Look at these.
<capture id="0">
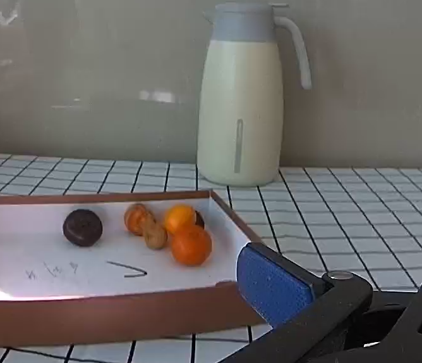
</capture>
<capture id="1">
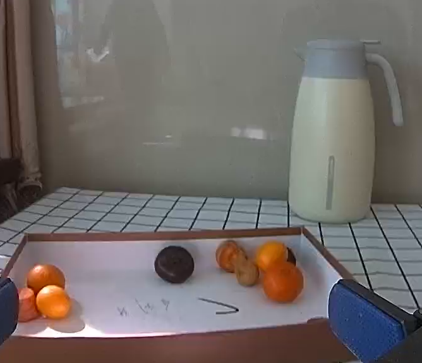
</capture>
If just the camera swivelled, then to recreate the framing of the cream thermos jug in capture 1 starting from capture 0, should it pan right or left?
left
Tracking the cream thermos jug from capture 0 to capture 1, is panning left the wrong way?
yes
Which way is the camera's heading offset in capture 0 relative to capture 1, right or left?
right
